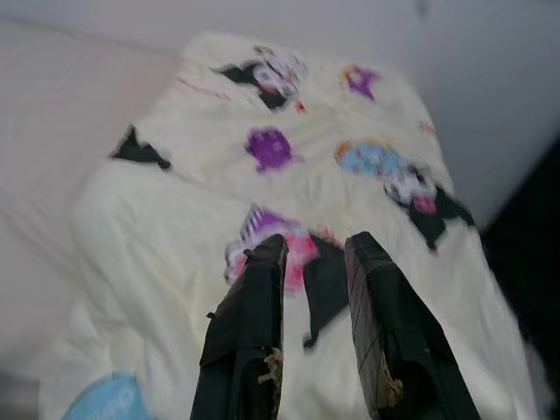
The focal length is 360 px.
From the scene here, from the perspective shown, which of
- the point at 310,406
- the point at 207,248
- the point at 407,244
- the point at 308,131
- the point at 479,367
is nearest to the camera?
the point at 479,367

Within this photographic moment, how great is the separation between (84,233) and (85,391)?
0.479 feet

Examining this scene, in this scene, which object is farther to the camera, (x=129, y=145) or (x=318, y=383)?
(x=129, y=145)

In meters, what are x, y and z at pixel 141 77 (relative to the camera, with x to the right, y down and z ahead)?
(-0.328, -0.306, 0.851)

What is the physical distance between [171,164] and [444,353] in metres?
0.521

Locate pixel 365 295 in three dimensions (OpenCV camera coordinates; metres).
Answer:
(0.019, 0.020, 0.080)

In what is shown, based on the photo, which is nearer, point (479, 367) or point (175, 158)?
point (479, 367)

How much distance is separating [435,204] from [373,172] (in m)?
0.118

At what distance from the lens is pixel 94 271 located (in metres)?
0.343

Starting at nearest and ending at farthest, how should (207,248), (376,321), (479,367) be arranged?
(376,321), (479,367), (207,248)

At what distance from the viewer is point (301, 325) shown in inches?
12.62

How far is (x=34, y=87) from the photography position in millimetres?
778

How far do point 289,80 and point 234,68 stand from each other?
5.11 inches

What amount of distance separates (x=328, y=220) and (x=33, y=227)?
0.416m

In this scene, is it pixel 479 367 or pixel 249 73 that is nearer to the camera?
pixel 479 367

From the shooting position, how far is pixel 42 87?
78.1 centimetres

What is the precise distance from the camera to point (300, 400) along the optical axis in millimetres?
293

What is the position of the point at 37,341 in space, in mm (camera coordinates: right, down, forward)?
(-262, 148, 387)

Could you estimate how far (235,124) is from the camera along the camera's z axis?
0.651m

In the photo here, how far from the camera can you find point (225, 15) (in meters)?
0.907

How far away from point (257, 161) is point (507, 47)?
71.9cm

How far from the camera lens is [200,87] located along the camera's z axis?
0.741 m

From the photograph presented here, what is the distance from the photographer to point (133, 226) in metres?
0.361
